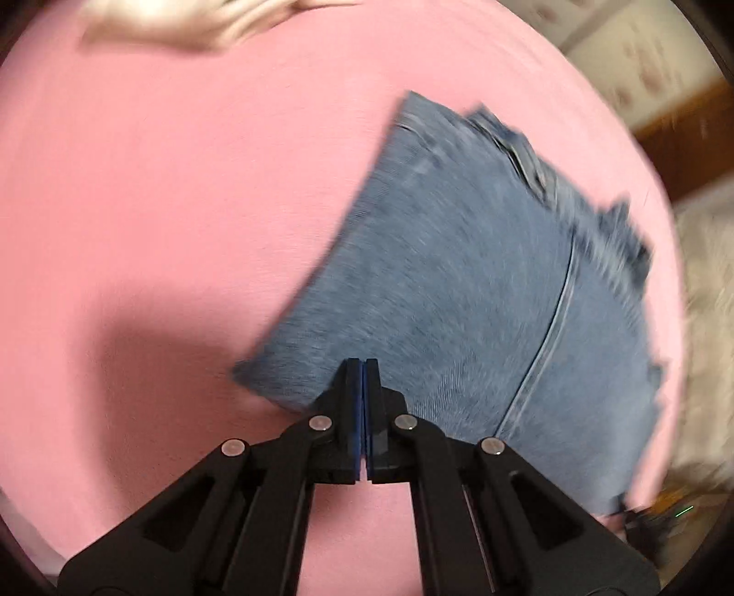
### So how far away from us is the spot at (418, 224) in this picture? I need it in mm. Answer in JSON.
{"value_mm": 151}

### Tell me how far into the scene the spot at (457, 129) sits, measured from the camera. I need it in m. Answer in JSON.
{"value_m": 0.172}

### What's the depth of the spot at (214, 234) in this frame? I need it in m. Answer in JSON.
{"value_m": 0.120}

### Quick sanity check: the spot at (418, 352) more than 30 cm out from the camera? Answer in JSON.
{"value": false}

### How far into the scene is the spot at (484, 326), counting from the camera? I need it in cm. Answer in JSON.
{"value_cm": 15.8}

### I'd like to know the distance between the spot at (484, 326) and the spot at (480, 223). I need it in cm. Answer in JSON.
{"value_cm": 6.6}

